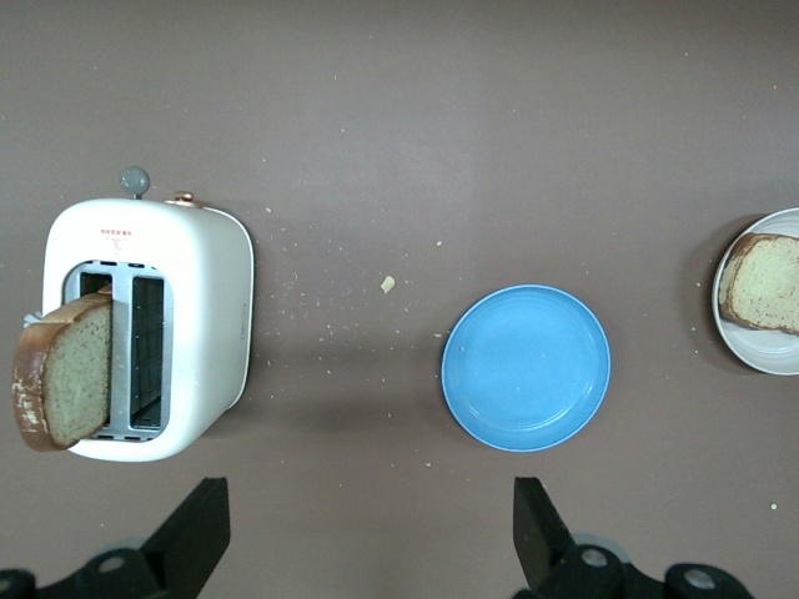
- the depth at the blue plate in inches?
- About 22.7 inches.
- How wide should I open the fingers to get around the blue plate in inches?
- Maybe 7.8 inches.
